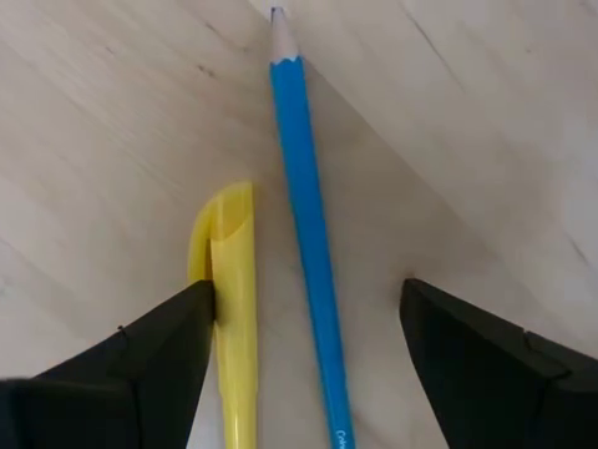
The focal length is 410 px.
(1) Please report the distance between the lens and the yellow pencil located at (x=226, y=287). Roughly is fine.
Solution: In camera coordinates, the yellow pencil located at (x=226, y=287) has a depth of 10 centimetres.
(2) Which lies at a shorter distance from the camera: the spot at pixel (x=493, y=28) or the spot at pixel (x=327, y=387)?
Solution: Between the spot at pixel (x=493, y=28) and the spot at pixel (x=327, y=387), the one closer to the camera is the spot at pixel (x=493, y=28).
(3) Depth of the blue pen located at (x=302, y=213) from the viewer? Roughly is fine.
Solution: The distance between the lens and the blue pen located at (x=302, y=213) is 10 centimetres.
